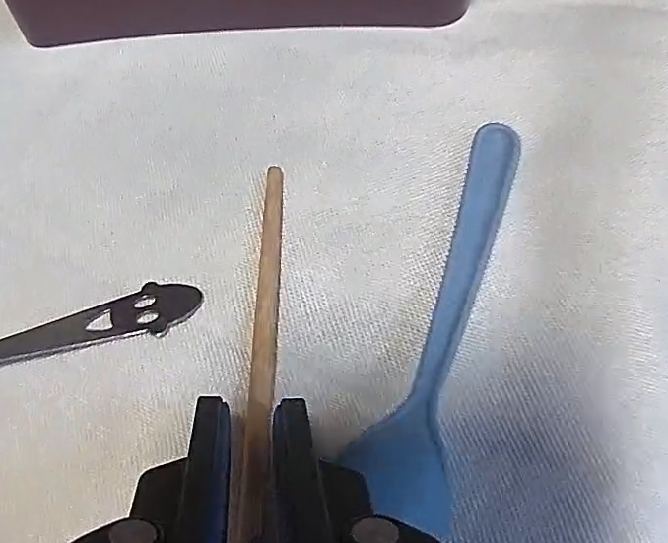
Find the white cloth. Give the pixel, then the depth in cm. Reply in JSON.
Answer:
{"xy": [596, 181], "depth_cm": 16.4}

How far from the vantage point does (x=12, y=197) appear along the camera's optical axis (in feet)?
0.567

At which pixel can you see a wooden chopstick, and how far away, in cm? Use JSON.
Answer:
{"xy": [266, 280], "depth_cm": 15.5}

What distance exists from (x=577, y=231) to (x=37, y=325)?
148mm

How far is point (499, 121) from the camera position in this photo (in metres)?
0.179

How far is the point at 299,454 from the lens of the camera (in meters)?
0.100

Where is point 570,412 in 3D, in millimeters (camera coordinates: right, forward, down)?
(56, 132, 33)

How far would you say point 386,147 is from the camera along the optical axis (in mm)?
176

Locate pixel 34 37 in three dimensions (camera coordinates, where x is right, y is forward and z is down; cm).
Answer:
(-11.7, 20.7, -9.4)

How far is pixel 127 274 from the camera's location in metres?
0.158

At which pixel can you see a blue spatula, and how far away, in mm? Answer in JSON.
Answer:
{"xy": [458, 280], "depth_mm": 152}

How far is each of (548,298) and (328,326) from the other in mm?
56

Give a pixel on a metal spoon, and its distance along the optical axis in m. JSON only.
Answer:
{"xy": [15, 349], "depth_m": 0.145}

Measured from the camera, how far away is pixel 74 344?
146 millimetres

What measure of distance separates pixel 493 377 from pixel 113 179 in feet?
0.402

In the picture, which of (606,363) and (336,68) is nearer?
(606,363)

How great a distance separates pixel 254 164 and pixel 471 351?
82mm

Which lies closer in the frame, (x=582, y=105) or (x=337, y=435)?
(x=337, y=435)

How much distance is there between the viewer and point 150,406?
139 mm

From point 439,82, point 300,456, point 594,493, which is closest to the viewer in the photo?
point 300,456

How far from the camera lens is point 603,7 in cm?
20.6
